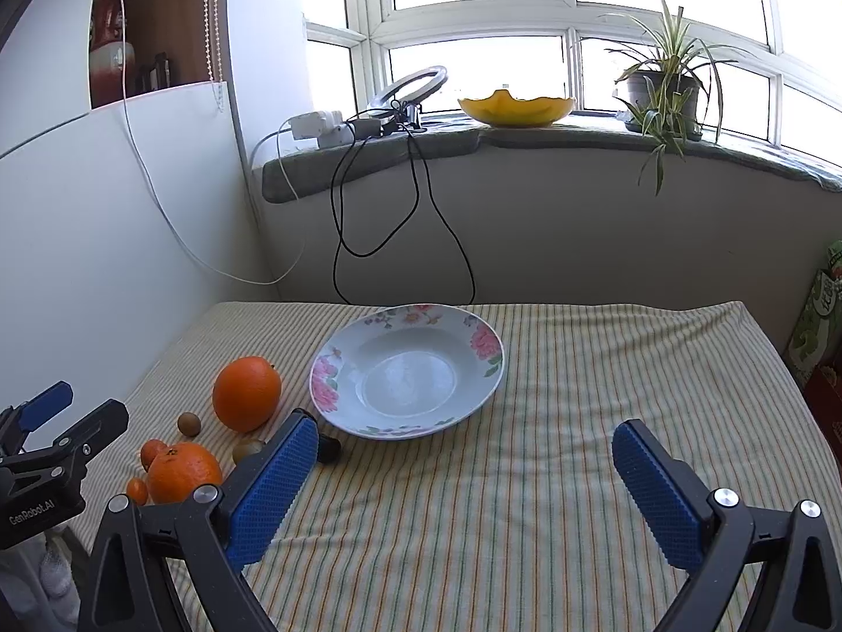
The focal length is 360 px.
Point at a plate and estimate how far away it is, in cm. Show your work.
Position in the image: (403, 371)
Edge pixels: (310, 391), (504, 352)
Apparent span = √((504 - 310)² + (391 - 352)²) = 198 px
Real span ≈ 17.3 cm
Depth = focal length · real span / apparent span = 360 · 17.3 / 198 = 31.5 cm
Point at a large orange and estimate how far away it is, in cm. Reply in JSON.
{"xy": [245, 390], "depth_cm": 26.7}
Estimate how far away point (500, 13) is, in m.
0.853
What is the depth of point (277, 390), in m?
0.295
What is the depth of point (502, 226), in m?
0.552
